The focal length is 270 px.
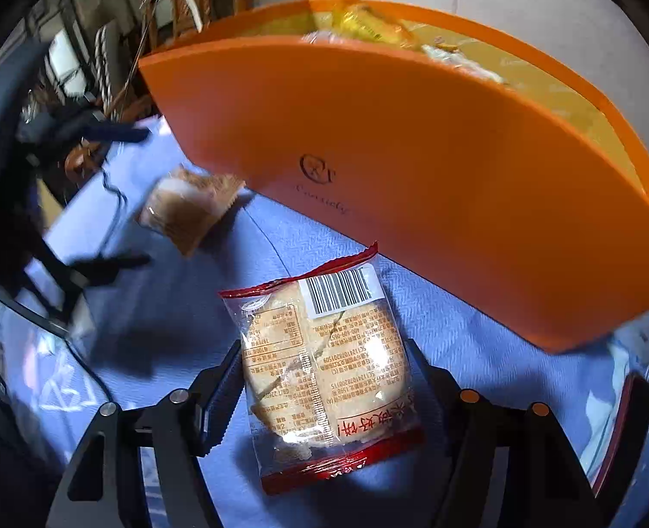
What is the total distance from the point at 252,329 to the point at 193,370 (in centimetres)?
6.7

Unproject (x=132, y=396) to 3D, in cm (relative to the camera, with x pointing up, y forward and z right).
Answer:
(-8.8, 12.9, -13.1)

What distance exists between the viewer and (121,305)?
0.532 ft

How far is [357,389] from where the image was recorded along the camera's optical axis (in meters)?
0.09

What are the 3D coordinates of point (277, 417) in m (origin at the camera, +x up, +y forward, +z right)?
(-0.059, 0.089, -0.018)

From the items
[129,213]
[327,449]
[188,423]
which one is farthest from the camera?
[129,213]

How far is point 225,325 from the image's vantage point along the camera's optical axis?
150 mm

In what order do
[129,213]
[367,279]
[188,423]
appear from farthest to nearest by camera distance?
[129,213] → [367,279] → [188,423]

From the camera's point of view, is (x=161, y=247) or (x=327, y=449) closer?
(x=327, y=449)

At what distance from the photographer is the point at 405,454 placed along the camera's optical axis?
0.345 ft

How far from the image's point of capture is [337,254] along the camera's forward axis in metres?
0.16

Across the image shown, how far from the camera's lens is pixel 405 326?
5.52 inches

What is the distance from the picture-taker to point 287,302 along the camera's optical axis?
4.42 inches

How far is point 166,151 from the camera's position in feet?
0.81

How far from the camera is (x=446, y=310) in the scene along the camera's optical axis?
5.62 inches

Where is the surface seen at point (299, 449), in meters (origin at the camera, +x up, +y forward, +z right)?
(-0.071, 0.084, -0.010)

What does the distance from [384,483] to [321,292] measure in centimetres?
10.6

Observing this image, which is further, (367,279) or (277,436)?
(367,279)

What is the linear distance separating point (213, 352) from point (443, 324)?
13.6 cm

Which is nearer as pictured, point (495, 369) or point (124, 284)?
point (495, 369)

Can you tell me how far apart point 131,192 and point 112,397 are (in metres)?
0.21

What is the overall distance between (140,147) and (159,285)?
237 mm

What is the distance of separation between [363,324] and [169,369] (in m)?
0.13
